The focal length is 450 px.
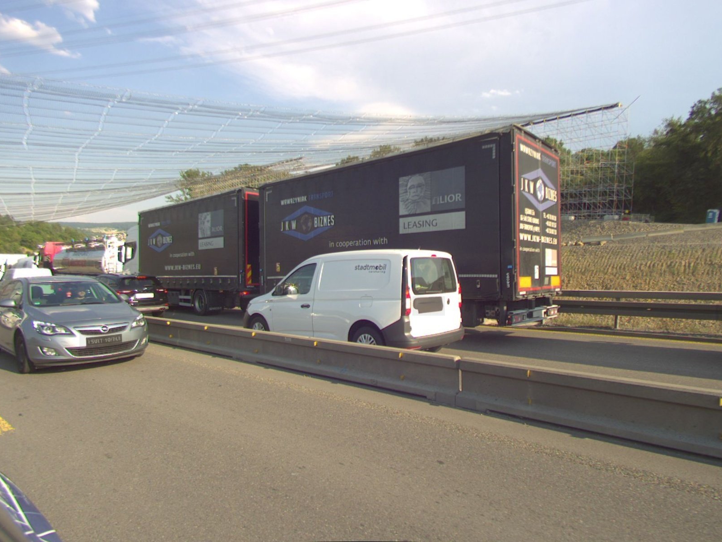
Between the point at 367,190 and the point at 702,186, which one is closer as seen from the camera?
the point at 367,190

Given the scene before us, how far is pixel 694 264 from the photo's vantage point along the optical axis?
53.2 m

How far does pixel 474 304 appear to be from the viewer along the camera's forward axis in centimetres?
691

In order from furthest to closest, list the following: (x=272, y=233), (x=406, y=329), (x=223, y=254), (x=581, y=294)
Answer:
(x=223, y=254) → (x=272, y=233) → (x=581, y=294) → (x=406, y=329)

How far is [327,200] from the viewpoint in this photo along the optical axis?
11222 mm

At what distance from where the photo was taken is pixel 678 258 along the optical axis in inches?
2167

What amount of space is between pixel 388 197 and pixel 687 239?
63.0 meters

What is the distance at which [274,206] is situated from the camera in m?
12.7

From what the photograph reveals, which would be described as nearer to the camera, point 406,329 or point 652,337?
point 406,329

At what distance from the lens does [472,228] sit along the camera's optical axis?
8.68 meters

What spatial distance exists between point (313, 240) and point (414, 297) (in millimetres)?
5830

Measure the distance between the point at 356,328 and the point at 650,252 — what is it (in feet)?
209

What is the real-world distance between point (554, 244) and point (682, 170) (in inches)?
3321

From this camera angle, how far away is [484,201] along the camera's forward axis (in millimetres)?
8437

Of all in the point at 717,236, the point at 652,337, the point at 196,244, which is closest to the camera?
the point at 652,337

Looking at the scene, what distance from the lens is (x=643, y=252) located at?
5860 cm

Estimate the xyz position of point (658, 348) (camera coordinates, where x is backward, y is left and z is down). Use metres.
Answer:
(-8.00, -5.32, 1.35)

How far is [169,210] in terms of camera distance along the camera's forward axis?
56.5 feet

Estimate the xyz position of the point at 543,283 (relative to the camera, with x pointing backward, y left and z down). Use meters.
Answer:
(-8.97, -3.65, 0.24)

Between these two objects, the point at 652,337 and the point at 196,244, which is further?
the point at 196,244

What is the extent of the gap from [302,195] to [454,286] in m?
6.34

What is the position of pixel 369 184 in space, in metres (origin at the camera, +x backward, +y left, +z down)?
(-10.33, -0.19, -1.92)

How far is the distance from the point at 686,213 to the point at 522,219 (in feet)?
284
